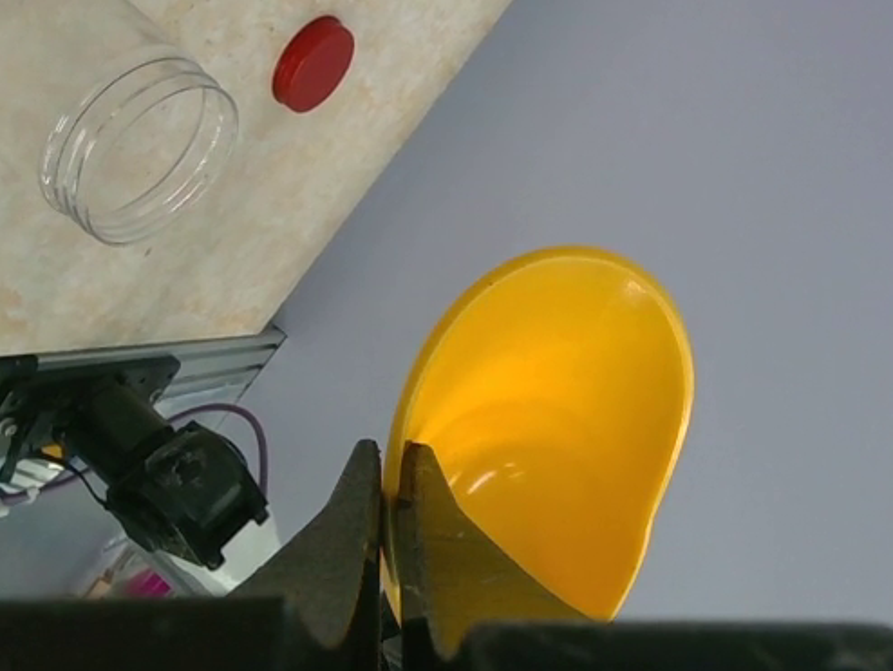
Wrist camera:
Input: is the red lid thinner than 28 mm across
(Y/N)
Output: N
Input: what is distance of the yellow-orange scoop to the camera
(Unit: millimetres) Just the number.
Output: 158
